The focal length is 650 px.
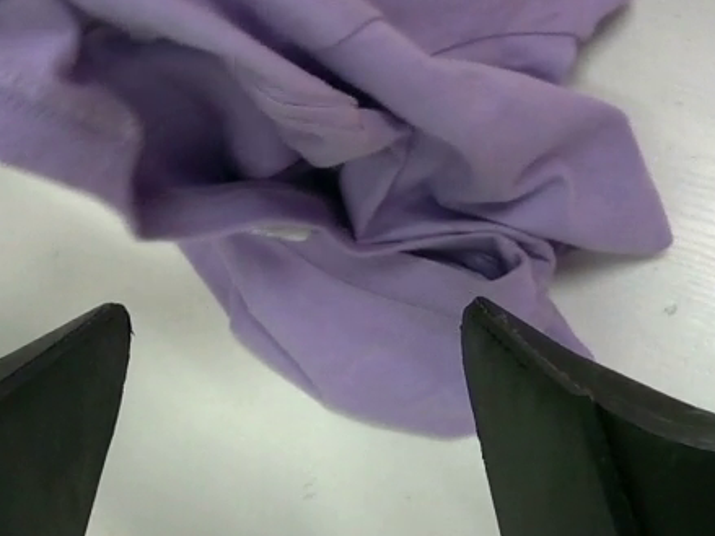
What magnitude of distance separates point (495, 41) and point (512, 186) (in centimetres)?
6.6

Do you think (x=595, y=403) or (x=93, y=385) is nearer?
(x=595, y=403)

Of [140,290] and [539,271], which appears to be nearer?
[539,271]

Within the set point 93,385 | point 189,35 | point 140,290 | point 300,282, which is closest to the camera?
point 93,385

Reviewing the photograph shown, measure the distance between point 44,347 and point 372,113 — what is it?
12.1 centimetres

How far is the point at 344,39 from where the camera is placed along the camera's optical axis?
6.99 inches

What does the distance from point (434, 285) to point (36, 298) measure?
28.2 centimetres

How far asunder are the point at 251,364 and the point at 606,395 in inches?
9.96

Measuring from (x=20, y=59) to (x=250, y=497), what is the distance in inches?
9.15

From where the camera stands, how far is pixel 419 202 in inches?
9.71

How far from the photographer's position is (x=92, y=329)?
0.414ft

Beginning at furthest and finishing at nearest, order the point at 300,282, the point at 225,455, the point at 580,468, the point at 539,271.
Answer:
the point at 225,455
the point at 300,282
the point at 539,271
the point at 580,468

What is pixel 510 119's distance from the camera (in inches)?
8.26

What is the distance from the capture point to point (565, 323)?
26.9cm

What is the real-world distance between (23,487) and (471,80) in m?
0.163

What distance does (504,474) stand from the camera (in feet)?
0.413

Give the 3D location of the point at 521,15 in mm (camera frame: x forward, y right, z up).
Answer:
(257, 66, 102)

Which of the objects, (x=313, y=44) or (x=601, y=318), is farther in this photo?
(x=601, y=318)

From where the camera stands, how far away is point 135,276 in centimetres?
37.5

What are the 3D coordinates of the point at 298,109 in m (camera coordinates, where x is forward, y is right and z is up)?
(0.176, -0.016, 0.044)

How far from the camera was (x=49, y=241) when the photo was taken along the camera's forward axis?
1.356ft

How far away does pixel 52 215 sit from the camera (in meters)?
0.418

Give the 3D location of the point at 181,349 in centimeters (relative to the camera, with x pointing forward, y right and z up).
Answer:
(34.8, -9.6, -4.4)
